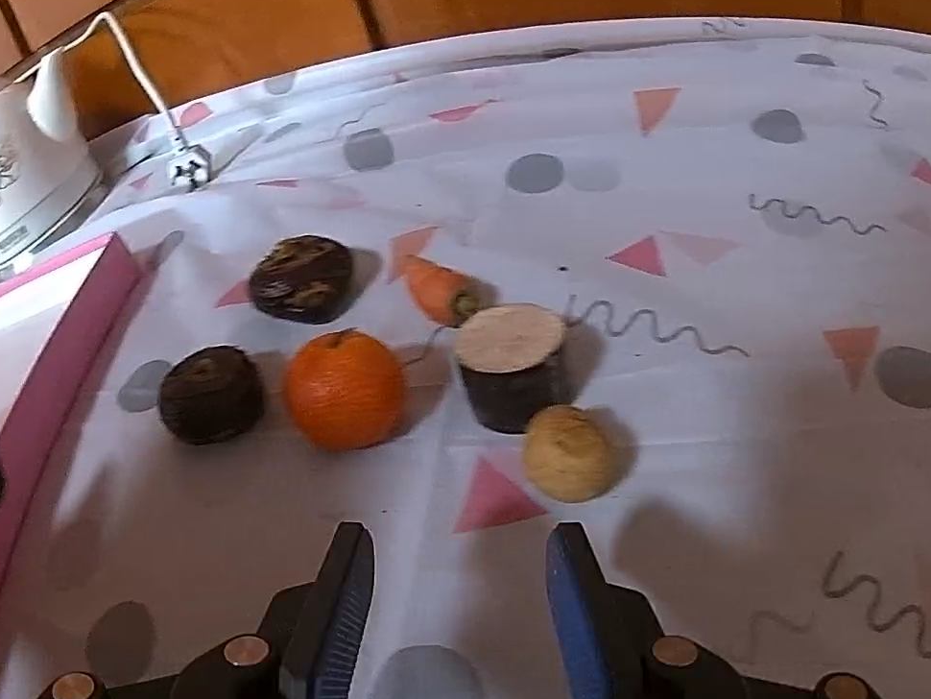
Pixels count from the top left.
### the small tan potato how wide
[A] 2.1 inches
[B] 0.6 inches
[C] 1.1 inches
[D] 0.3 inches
C

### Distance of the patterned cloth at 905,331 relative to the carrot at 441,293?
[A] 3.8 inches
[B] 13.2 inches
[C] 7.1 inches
C

